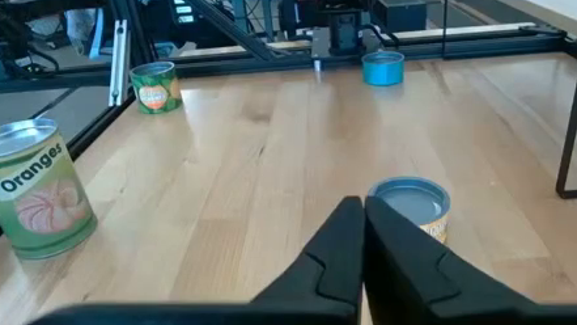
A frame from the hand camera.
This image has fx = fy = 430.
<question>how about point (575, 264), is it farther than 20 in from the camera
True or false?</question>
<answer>False.</answer>
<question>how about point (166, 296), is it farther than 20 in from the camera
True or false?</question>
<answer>False.</answer>
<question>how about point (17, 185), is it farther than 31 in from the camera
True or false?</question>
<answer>False.</answer>
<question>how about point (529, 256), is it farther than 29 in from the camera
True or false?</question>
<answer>False.</answer>
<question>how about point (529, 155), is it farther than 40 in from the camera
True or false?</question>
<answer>False.</answer>
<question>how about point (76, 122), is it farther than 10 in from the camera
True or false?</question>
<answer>True.</answer>
